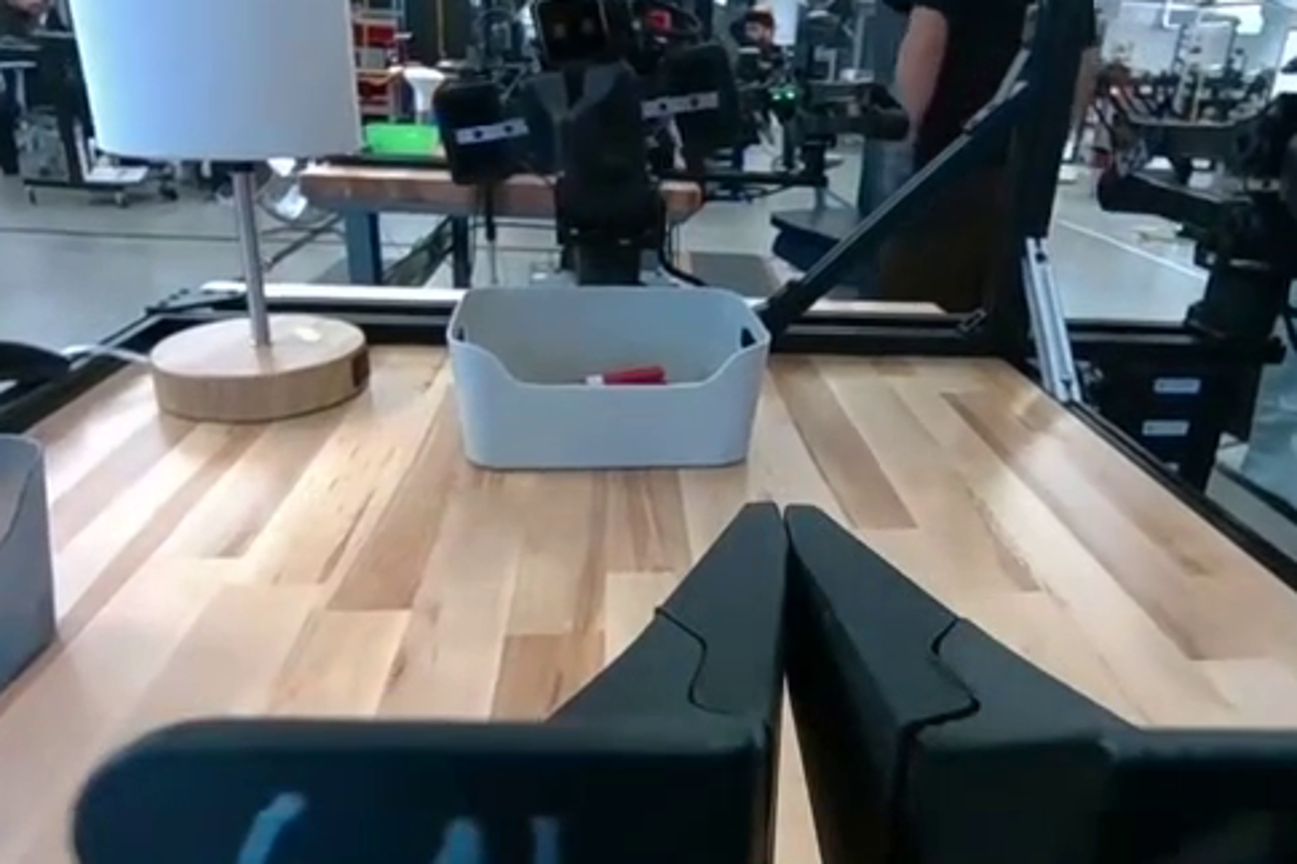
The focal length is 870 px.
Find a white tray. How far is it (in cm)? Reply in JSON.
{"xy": [538, 338], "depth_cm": 63.8}
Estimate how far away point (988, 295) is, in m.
0.790
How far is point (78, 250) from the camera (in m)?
3.689
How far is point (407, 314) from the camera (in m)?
0.770
